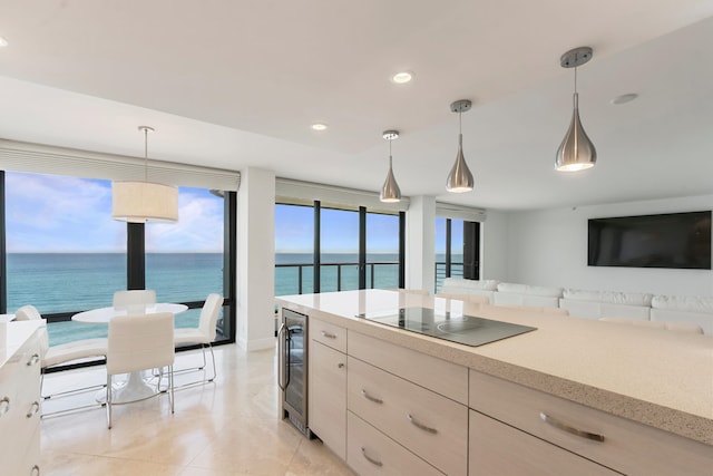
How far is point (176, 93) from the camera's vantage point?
1.69 m

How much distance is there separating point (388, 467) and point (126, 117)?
291 centimetres

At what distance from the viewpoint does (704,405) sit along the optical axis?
0.74 m

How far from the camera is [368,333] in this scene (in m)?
1.62

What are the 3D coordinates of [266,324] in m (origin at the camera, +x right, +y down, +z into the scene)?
(-1.14, 1.11, 4.12)

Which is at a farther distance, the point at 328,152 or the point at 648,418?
the point at 328,152

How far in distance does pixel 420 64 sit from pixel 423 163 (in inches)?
94.0

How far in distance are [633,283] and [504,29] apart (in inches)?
289

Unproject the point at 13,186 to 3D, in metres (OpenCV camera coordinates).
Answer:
(-3.48, -0.52, 3.29)

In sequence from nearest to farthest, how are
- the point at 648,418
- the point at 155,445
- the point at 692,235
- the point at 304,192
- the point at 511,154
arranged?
the point at 648,418
the point at 155,445
the point at 511,154
the point at 304,192
the point at 692,235

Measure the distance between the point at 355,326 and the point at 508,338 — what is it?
0.73 m

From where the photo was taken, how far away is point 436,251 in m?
6.79

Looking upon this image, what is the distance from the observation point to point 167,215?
273 centimetres

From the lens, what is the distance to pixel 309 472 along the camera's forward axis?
1.82 meters

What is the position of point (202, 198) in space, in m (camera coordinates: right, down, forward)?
(-2.17, -0.55, 4.53)

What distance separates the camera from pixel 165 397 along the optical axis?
9.12ft

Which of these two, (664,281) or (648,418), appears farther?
(664,281)

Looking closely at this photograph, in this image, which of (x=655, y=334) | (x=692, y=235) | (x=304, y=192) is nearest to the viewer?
(x=655, y=334)

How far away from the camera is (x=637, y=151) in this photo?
3.22 meters

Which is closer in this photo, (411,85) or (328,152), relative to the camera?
(411,85)

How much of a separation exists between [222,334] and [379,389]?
11.5 ft

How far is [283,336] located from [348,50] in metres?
1.89

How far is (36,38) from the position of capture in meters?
1.24
